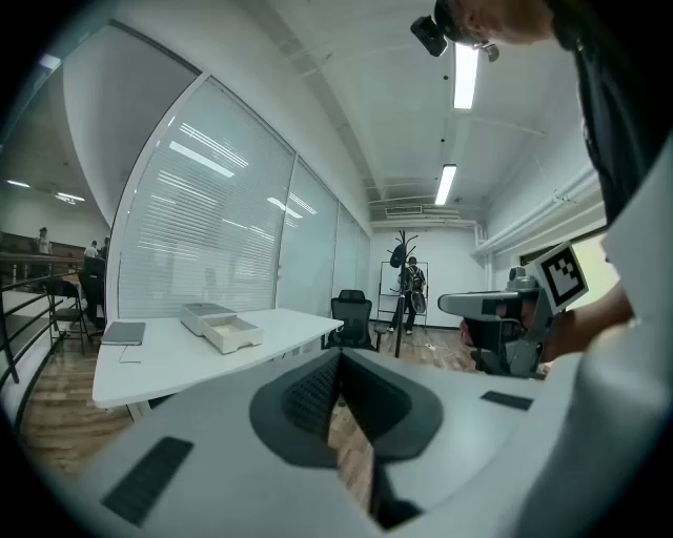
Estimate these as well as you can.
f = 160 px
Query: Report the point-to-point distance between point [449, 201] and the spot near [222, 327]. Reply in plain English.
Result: ~178.9 inches
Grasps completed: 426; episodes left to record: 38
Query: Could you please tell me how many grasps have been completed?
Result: 426 grasps have been completed.
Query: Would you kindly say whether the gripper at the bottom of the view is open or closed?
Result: The gripper looks closed or nearly so, with its two dark fingers meeting at their tips.
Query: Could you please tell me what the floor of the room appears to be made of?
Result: The floor appears to be made of wood or wood-look planks.
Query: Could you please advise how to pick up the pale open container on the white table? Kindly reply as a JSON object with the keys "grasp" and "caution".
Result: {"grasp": "Pinch one of the side walls gently and lift straight up", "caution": "Keep it level and avoid squeezing the wall too hard"}
